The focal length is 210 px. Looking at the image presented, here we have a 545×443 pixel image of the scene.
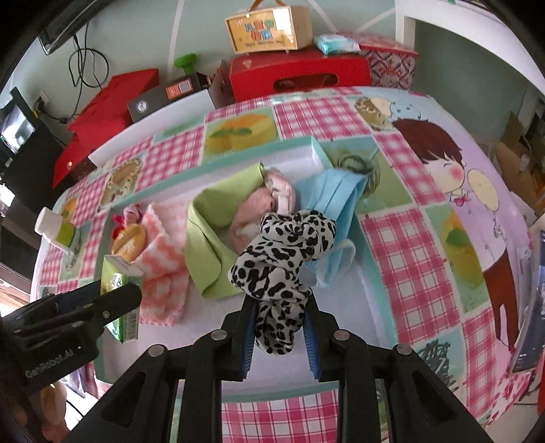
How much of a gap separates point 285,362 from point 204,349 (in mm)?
100

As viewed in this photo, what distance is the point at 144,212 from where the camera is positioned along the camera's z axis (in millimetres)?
238

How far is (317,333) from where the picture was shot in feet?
0.259

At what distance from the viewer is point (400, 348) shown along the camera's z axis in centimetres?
6.3

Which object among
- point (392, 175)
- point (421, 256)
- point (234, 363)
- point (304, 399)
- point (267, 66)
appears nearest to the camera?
point (234, 363)

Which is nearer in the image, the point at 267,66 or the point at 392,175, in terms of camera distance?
the point at 392,175

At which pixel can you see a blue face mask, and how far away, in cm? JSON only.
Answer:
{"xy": [334, 204], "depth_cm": 14.9}

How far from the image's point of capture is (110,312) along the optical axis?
3.77 inches

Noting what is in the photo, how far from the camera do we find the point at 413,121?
235 millimetres

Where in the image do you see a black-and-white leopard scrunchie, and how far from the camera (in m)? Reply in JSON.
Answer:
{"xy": [283, 249], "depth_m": 0.109}

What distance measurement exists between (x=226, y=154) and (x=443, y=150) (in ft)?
1.012

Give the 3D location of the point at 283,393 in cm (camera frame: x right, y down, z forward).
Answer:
(0.5, 10.5, 11.5)

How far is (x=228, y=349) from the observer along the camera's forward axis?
74 mm

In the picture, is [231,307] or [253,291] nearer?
[253,291]

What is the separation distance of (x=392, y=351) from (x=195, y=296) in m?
0.167

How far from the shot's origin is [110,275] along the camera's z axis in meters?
0.126

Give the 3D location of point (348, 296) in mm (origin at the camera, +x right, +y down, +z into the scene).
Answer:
(59, 46, 158)

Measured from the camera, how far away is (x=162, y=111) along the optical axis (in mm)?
350

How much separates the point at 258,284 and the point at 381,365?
0.218ft
